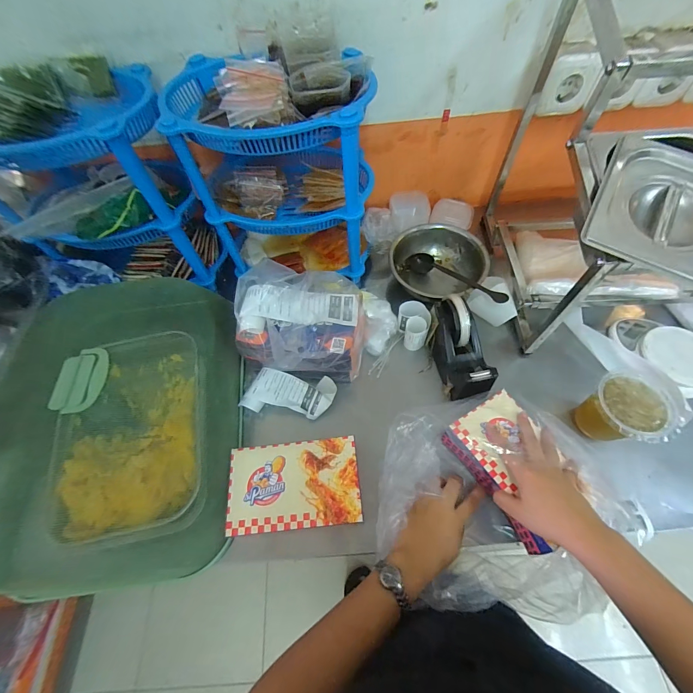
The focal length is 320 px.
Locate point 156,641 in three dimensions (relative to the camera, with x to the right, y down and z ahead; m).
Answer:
(-0.629, 0.975, 1.071)

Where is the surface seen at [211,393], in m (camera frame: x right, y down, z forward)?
(-0.217, 0.075, 0.519)

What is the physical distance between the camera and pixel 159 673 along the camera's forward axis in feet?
3.419

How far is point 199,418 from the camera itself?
0.487 metres

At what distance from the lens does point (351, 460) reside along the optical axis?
445mm

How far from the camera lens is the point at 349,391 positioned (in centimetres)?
55.5

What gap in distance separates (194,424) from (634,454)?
2.111 feet

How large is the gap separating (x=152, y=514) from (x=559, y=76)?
0.873 m

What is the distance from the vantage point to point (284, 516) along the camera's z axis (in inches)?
16.35

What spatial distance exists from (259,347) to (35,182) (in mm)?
528

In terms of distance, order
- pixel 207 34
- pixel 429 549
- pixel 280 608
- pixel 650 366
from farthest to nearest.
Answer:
pixel 280 608, pixel 650 366, pixel 207 34, pixel 429 549

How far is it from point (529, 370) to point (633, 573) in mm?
314

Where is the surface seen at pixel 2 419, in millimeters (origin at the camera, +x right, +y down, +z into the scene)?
(-446, 94, 420)

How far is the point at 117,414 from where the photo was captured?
0.532 m

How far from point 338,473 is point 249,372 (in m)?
0.249

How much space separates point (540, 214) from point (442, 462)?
32.04 inches

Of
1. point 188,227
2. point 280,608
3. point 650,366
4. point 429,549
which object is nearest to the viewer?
point 429,549

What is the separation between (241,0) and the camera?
0.445 meters

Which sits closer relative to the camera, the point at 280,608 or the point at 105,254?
the point at 105,254

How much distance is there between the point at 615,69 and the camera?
346 millimetres

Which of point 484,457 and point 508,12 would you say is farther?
point 508,12

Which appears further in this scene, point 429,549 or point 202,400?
point 202,400

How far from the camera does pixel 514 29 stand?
0.486 metres
